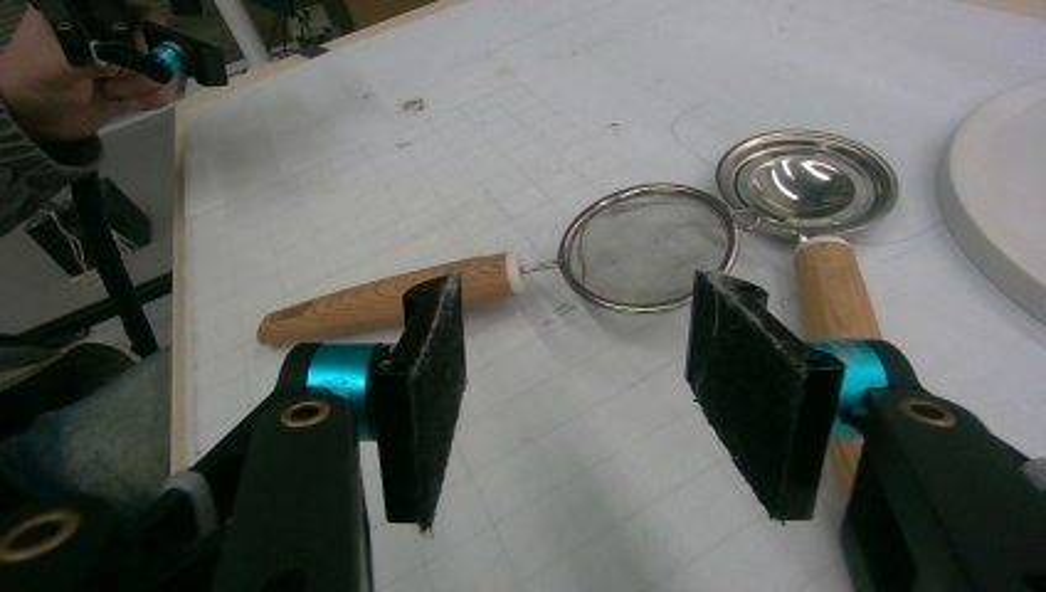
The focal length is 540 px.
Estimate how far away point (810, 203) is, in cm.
22.5
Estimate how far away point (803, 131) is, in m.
0.251
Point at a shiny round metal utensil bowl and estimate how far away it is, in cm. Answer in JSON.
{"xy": [800, 176], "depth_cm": 23.6}
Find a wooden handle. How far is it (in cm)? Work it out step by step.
Position in the image: (358, 309)
Edges: (382, 280), (393, 323)
Size in the image = √((393 − 382)² + (323 − 280)²) = 44 px
Physical size ≈ 1.9 cm
Distance = focal length × physical size / size in the image = 540 × 1.9 / 44 = 23.3 cm
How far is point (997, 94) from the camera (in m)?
0.252
